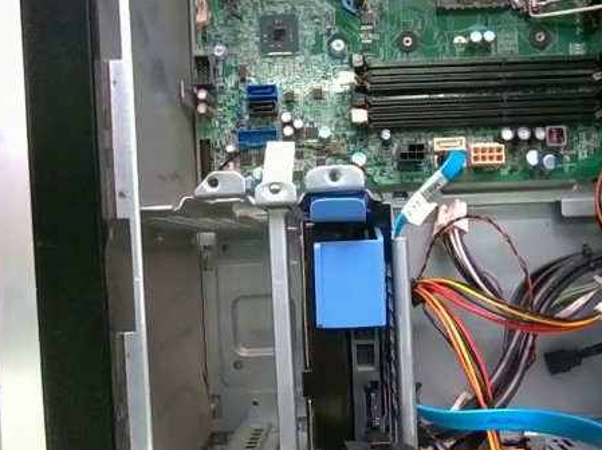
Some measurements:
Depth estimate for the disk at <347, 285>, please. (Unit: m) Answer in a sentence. The disk at <347, 285> is at a depth of 0.158 metres.
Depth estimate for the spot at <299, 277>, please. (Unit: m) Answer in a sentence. The spot at <299, 277> is at a depth of 0.164 metres.
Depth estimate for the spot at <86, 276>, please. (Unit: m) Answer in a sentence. The spot at <86, 276> is at a depth of 0.148 metres.
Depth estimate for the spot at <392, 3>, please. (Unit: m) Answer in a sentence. The spot at <392, 3> is at a depth of 0.305 metres.
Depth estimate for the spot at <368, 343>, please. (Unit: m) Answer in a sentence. The spot at <368, 343> is at a depth of 0.161 metres.
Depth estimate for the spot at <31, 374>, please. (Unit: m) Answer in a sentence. The spot at <31, 374> is at a depth of 0.330 metres.
